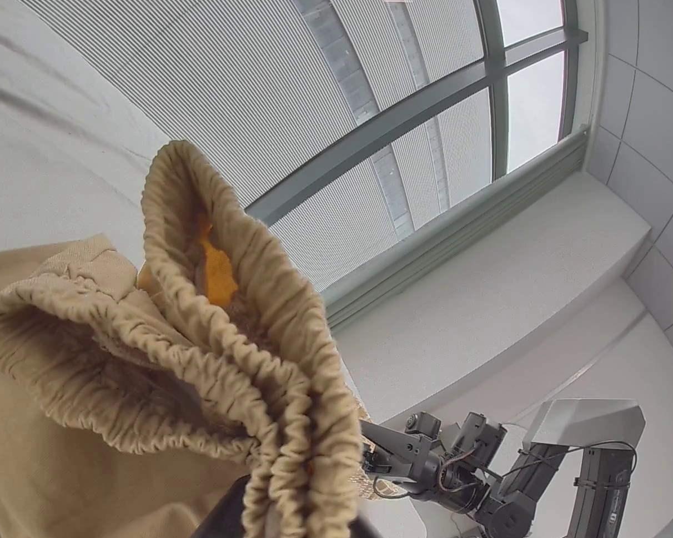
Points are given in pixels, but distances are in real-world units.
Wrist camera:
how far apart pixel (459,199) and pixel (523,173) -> 0.53 m
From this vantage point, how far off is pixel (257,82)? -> 1.05 m
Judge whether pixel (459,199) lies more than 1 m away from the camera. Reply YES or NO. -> YES
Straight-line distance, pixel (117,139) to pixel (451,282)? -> 2.07 m
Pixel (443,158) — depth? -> 1.69 m
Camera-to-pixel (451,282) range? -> 2.07 m
